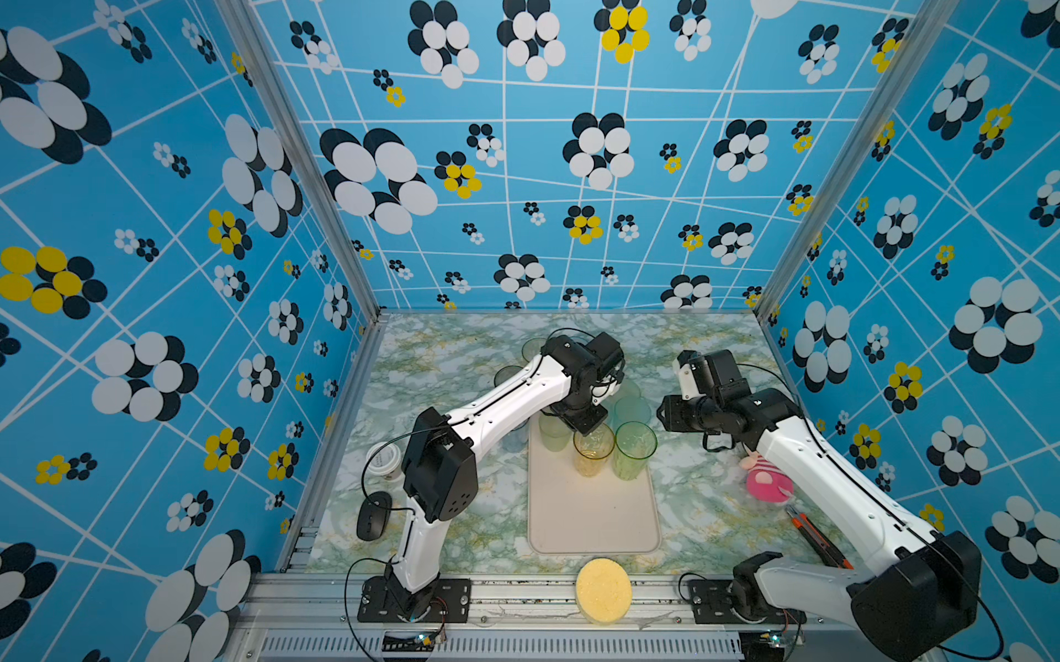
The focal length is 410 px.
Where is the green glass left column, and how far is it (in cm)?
(632, 438), 84.5 cm
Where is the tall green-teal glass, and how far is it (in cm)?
(635, 408), 88.3 cm
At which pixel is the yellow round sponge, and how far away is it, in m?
(604, 594), 0.732 m
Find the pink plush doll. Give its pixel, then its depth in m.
(766, 481), 0.830 m
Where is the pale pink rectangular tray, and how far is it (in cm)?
(574, 512), 84.4 cm
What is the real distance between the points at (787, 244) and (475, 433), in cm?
101.3
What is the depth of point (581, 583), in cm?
73.9
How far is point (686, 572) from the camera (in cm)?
76.9
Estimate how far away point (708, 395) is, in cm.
64.9
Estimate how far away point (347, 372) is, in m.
1.139
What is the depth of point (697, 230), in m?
1.066
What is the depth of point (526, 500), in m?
0.862
